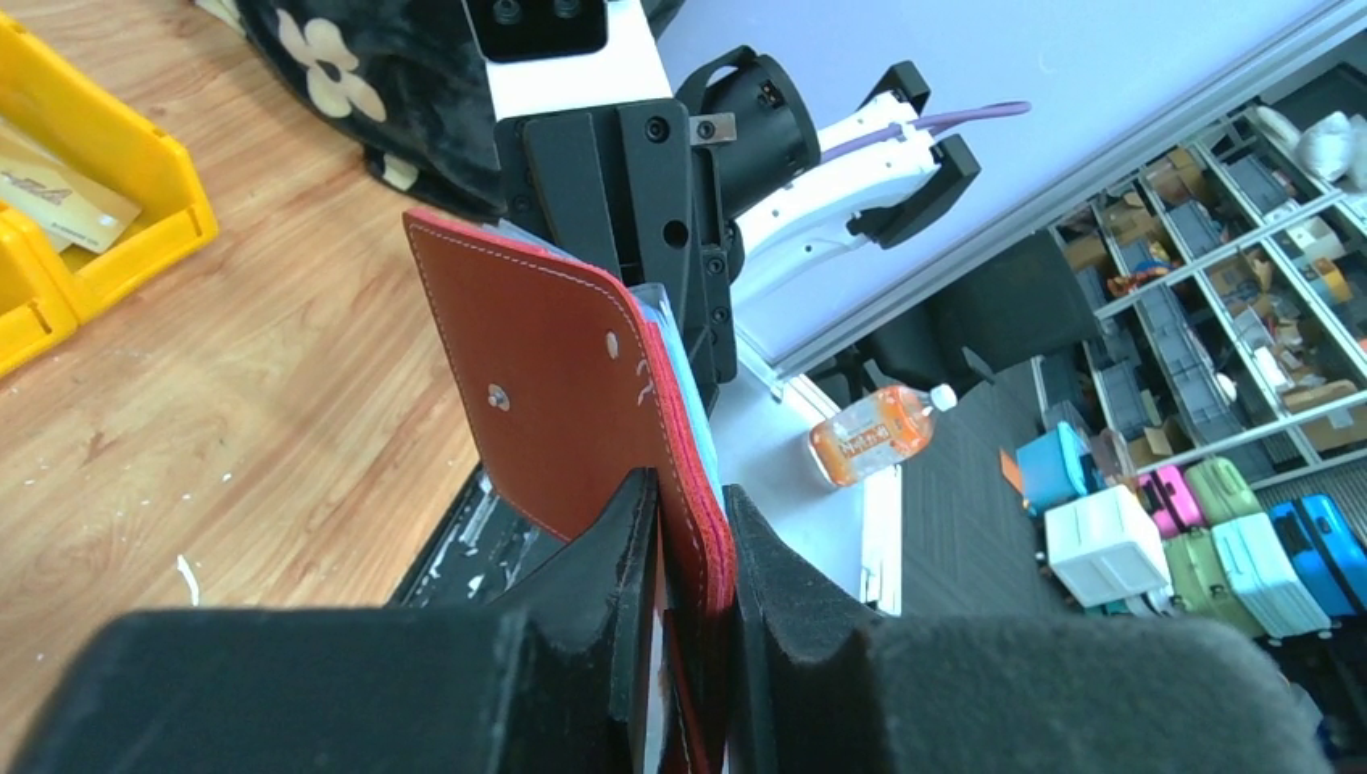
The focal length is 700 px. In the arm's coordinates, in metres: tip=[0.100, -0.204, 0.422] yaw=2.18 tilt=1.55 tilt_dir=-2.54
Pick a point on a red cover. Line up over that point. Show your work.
Red cover: pixel (553, 345)
Spot straight below the gripper: (235, 759)
Error right in the picture ≈ -0.034 m (as if seen from straight overhead; perspective puts the point's pixel right of the landing spot)
Error up in the picture ≈ 0.023 m
Picture right, in the arm's axes = (cos(yaw), sin(yaw)) = (cos(2.18), sin(2.18)) = (-0.572, 0.820)
Picture up, in the arm's axes = (-sin(yaw), cos(yaw)) = (-0.820, -0.572)
Move = error right * picture right + error up * picture up = -0.034 * (-0.572, 0.820) + 0.023 * (-0.820, -0.572) = (0.001, -0.041) m
Goal = tip + move = (0.100, -0.204) + (0.001, -0.041) = (0.101, -0.245) m
Distance to move = sqrt(0.001^2 + (-0.041)^2) = 0.041 m
Already lined up (within 0.02 m)? 0.041 >= 0.02, so no
